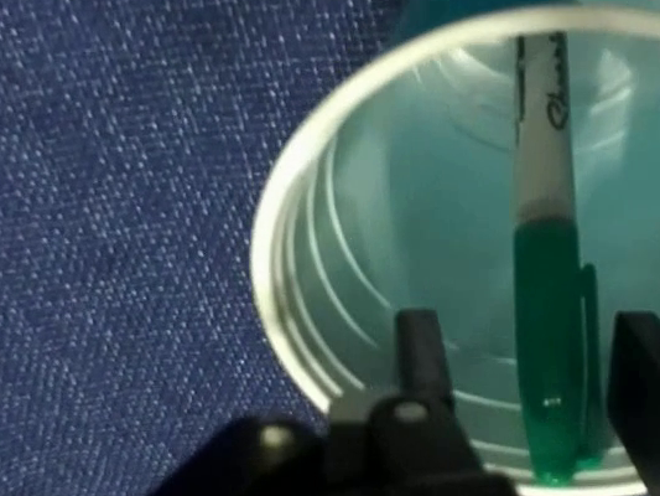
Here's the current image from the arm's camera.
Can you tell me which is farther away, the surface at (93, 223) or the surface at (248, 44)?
The surface at (93, 223).
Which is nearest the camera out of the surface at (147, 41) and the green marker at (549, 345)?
The green marker at (549, 345).
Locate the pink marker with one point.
Not found.
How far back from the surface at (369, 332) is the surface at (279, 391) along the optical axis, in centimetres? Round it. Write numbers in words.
Fourteen centimetres.
